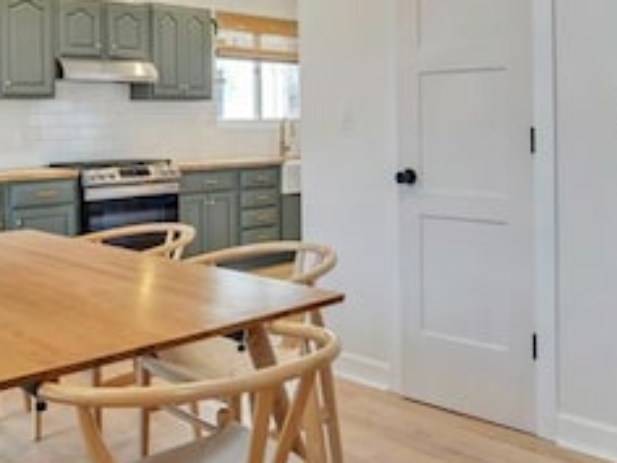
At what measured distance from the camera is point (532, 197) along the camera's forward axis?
287cm

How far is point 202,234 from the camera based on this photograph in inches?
237

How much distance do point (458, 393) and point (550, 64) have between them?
133cm

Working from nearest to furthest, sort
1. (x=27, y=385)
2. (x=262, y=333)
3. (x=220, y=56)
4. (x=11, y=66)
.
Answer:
1. (x=27, y=385)
2. (x=262, y=333)
3. (x=11, y=66)
4. (x=220, y=56)

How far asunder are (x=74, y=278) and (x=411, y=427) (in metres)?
1.45

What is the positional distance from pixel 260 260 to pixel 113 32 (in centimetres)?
202

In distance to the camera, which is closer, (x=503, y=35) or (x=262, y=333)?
(x=262, y=333)

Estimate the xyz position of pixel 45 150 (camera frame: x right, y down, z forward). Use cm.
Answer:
(-183, -59, 567)

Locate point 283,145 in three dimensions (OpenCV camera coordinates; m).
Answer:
(-0.21, -0.77, 6.95)

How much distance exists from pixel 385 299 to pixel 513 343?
0.64 meters

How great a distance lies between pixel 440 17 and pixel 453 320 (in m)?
1.20

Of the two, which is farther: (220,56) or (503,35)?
(220,56)

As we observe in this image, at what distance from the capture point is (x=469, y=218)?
308 centimetres

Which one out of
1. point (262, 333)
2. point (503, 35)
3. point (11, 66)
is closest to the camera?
point (262, 333)

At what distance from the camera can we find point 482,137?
9.83 feet

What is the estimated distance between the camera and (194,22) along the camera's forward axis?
6.06 meters

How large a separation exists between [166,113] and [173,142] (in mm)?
238

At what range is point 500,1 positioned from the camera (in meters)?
2.86

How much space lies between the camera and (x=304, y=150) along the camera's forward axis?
3735 millimetres

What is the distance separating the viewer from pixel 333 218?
364 cm

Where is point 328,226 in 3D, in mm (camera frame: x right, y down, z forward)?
(94, -35, 3658)

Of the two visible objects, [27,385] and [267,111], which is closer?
[27,385]

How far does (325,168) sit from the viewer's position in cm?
364
